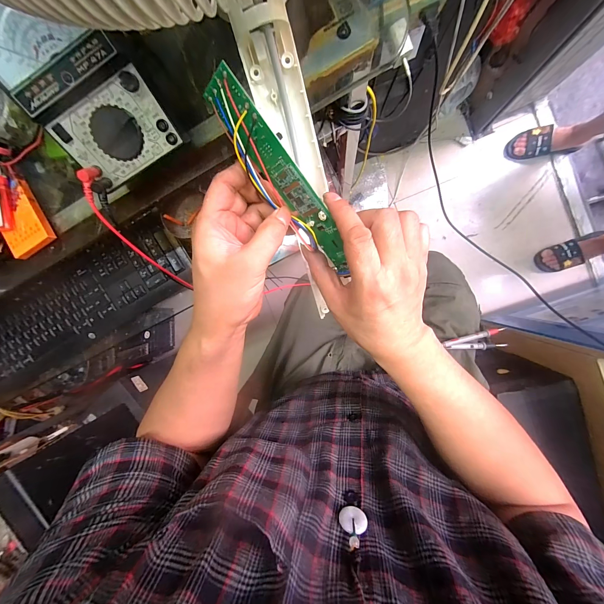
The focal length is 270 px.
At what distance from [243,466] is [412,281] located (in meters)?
0.224

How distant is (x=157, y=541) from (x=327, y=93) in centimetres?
44.0

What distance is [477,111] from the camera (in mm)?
1022

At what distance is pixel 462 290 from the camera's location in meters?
0.496

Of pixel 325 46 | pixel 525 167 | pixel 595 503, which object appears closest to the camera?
pixel 325 46

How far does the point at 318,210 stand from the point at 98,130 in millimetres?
241

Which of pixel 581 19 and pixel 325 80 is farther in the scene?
pixel 581 19

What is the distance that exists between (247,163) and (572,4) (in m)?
0.936

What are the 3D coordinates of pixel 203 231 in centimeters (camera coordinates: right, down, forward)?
(-8.0, -5.7, 22.0)

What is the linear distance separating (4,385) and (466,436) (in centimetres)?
79.6

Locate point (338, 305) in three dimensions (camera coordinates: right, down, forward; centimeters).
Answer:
(3.4, 0.3, 25.6)

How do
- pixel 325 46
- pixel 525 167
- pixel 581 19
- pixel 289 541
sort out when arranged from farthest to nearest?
pixel 525 167
pixel 581 19
pixel 325 46
pixel 289 541

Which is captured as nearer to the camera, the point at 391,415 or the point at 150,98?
the point at 150,98

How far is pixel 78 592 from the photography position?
16.5 cm

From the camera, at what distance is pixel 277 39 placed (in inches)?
9.12

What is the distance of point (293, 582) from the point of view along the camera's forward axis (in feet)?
0.605

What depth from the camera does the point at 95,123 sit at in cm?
26.7

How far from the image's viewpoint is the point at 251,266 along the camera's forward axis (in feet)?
0.706

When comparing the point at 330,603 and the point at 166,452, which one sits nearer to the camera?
the point at 330,603

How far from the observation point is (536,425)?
2.239ft

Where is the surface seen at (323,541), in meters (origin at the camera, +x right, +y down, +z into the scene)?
(0.018, 0.195, 0.220)

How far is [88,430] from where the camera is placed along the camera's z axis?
25.49 inches

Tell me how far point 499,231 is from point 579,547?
45.86 inches
